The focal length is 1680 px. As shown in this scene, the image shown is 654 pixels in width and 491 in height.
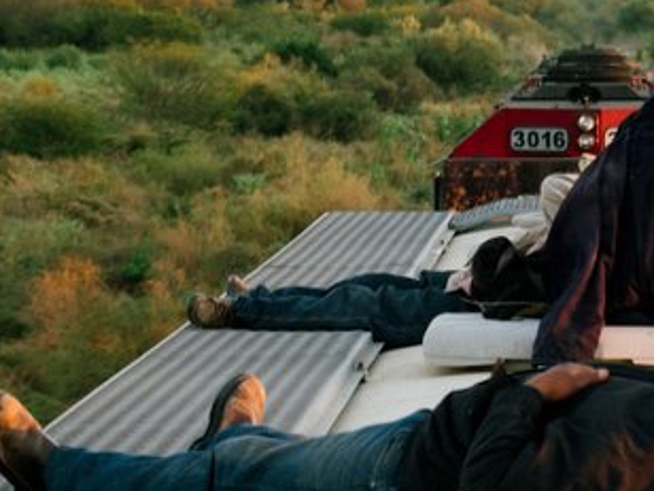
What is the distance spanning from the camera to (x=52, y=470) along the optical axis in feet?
13.8

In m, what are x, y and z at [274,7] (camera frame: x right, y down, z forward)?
(-1.07, -4.89, 34.74)

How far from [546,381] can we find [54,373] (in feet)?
16.5

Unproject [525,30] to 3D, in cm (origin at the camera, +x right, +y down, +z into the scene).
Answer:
(394, -427, 3324)

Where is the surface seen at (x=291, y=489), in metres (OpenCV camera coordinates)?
(-0.08, 0.56, 3.98)

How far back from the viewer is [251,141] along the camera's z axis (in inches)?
694

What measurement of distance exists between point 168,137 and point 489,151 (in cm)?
922

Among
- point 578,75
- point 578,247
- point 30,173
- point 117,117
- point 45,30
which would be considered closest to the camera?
point 578,247

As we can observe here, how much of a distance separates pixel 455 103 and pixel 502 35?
11238 millimetres

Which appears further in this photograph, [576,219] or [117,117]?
[117,117]

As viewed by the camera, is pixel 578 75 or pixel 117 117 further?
pixel 117 117

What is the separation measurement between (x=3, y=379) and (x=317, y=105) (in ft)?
34.6

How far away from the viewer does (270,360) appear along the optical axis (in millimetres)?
5637

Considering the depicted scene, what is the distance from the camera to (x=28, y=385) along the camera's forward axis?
27.9 ft

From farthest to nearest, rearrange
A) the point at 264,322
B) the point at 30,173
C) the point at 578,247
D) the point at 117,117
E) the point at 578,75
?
the point at 117,117 → the point at 30,173 → the point at 578,75 → the point at 264,322 → the point at 578,247

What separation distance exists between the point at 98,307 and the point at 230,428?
16.8 feet

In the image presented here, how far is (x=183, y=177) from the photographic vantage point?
1484cm

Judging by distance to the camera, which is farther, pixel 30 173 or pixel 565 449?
pixel 30 173

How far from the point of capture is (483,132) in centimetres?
865

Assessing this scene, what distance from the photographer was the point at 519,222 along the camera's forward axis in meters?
7.26

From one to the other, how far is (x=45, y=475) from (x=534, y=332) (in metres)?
1.50

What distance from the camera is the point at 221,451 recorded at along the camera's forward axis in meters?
4.14

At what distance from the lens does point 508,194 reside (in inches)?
342
